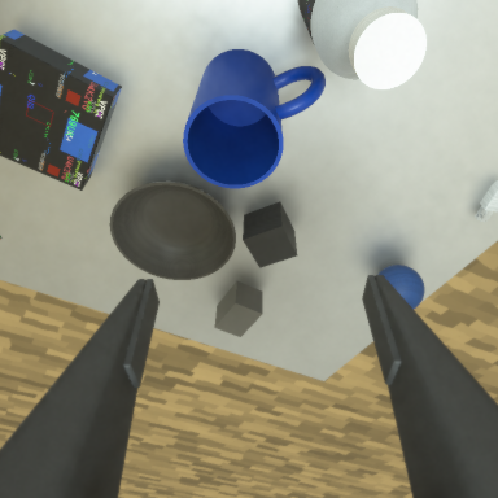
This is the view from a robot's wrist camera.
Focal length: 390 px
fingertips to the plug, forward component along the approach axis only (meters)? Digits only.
0.244
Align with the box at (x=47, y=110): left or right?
left
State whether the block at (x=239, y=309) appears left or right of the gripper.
left
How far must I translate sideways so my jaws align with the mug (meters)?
0.013 left
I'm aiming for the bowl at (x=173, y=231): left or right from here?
left
